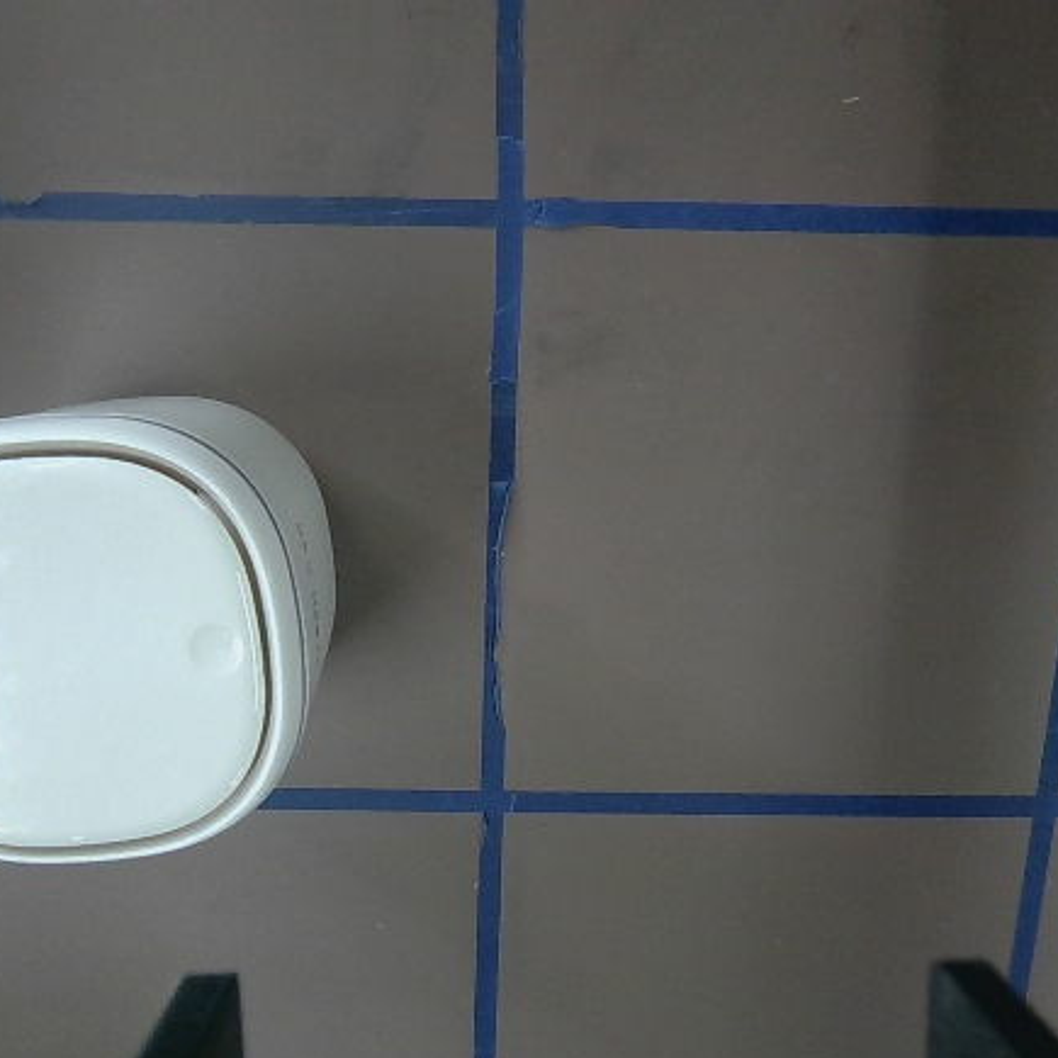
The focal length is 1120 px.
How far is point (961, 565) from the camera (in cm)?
45.9
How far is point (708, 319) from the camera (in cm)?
43.3
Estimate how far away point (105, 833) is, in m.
0.331
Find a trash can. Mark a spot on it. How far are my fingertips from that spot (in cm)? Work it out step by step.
Where the fingertips would meet: pixel (579, 998), depth ≈ 16.0 cm
Trash can: pixel (76, 645), depth ≈ 31.8 cm
Forward = object depth − fingertip depth = 31.8 − 16.0 = 15.8 cm
Right of the fingertips ≈ -13.2 cm
Down from the fingertips ≈ -4.0 cm
Total distance = √(forward² + right² + down²) = √(15.8² + (-13.2)² + (-4.0)²) = 21.0 cm
